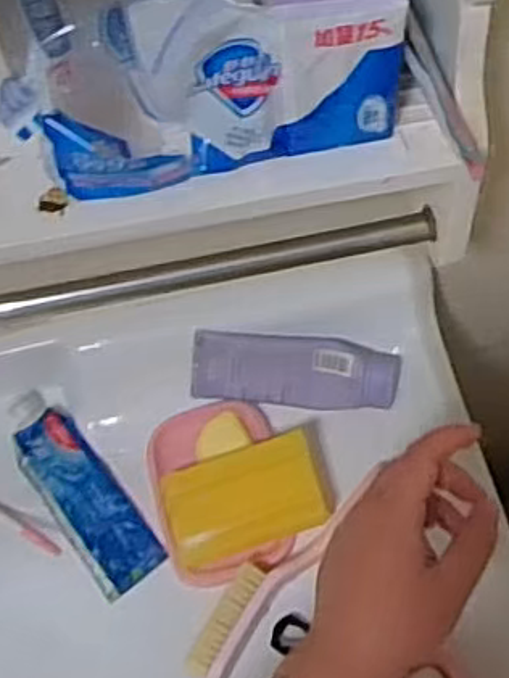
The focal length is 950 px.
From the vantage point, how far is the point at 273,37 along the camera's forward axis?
43.2cm

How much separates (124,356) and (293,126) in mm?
353

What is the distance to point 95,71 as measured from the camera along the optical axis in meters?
0.523

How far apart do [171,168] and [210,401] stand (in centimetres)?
33.6

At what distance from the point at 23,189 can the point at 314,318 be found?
1.030ft

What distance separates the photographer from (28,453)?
2.511ft

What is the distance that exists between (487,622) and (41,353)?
1.328ft

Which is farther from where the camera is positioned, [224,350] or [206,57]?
[224,350]

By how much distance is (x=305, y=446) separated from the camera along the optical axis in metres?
0.740

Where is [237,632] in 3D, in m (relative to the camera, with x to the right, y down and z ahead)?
(-0.010, 0.199, 0.681)

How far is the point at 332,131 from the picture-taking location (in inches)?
19.37

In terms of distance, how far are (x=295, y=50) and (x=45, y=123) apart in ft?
0.409

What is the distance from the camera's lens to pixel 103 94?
531mm

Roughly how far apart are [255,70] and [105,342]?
0.389 meters

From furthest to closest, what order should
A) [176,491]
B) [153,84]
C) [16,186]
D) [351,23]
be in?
[176,491], [16,186], [153,84], [351,23]

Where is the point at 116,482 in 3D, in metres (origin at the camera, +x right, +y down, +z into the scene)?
(-0.106, 0.110, 0.770)

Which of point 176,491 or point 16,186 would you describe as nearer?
point 16,186

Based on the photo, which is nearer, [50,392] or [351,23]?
[351,23]

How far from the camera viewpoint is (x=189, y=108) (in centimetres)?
48.1

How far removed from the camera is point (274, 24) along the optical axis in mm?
426

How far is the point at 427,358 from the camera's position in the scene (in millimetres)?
763

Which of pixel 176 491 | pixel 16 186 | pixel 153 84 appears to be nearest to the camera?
pixel 153 84

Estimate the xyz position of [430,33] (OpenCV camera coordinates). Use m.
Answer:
(0.095, -0.166, 0.495)
